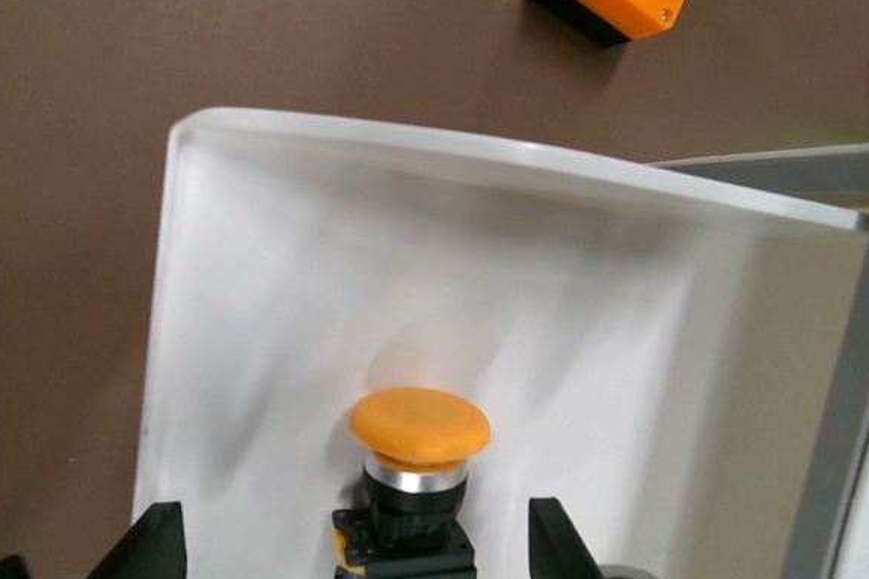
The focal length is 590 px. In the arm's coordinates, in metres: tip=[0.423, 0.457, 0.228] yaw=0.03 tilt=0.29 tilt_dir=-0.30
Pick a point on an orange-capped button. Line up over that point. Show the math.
Orange-capped button: pixel (418, 513)
Spot straight below the gripper: (333, 451)
Gap right in the picture ≈ 0.024 m
Gap up in the picture ≈ -0.016 m
Picture right, in the arm's axes = (cos(yaw), sin(yaw)) = (cos(0.03), sin(0.03)) = (1.000, 0.030)
Picture up, in the arm's axes = (-sin(yaw), cos(yaw)) = (-0.030, 1.000)
Move = gap right × picture right + gap up × picture up = 0.024 × (1.000, 0.030) + (-0.016) × (-0.030, 1.000) = (0.024, -0.015) m
Target = tip + move = (0.423, 0.457) + (0.024, -0.015) = (0.447, 0.442) m
Length of the move = √(0.024² + (-0.015)²) = 0.028 m
Lined up already (within 0.02 m)? 0.028 ≥ 0.02, so no
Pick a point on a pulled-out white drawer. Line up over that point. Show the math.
Pulled-out white drawer: pixel (257, 324)
Spot straight below the gripper: (333, 451)
Gap right in the picture ≈ -0.023 m
Gap up in the picture ≈ 0.049 m
Picture right, in the arm's axes = (cos(yaw), sin(yaw)) = (cos(0.03), sin(0.03)) = (1.000, 0.030)
Picture up, in the arm's axes = (-sin(yaw), cos(yaw)) = (-0.030, 1.000)
Move = gap right × picture right + gap up × picture up = -0.023 × (1.000, 0.030) + 0.049 × (-0.030, 1.000) = (-0.024, 0.048) m
Target = tip + move = (0.423, 0.457) + (-0.024, 0.048) = (0.399, 0.505) m
Length of the move = √((-0.024)² + 0.048²) = 0.054 m
Lined up already (within 0.02 m)? 0.054 ≥ 0.02, so no
